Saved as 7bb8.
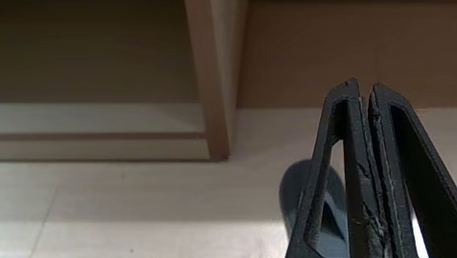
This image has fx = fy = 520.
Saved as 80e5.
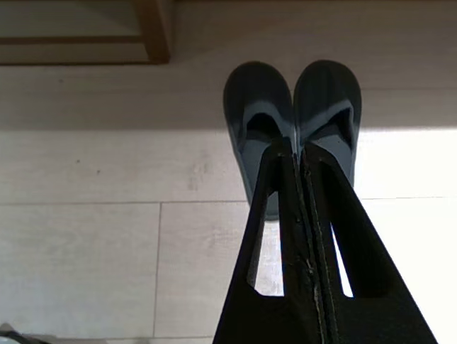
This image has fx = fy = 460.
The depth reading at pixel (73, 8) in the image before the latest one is 122.1 centimeters.
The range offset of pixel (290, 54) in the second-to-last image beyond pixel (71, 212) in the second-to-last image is 22.9 centimeters.
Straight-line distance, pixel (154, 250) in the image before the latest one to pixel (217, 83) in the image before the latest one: 28.5 centimeters.
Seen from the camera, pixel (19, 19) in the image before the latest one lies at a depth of 121.4 centimeters.
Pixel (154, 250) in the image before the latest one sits 87.7 centimeters from the camera.
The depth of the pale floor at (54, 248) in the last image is 70.9 centimeters.
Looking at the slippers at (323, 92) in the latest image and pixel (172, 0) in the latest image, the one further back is pixel (172, 0) in the latest image.
